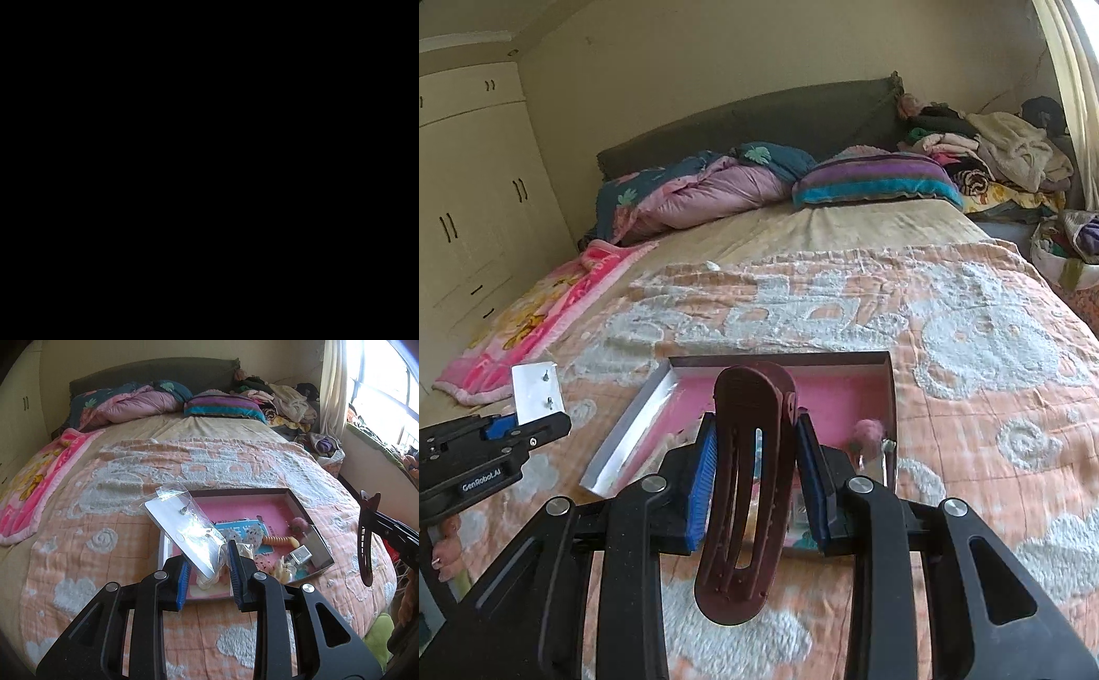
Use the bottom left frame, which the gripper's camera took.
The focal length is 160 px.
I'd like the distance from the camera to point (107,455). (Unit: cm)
52.6 cm.
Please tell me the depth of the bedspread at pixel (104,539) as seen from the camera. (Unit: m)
0.277 m.
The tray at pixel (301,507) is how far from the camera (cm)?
33.3 cm.
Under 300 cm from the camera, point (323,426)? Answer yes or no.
Yes.
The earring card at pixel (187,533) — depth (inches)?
4.2 in.
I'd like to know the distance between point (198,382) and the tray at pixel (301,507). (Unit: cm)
184.9 cm.
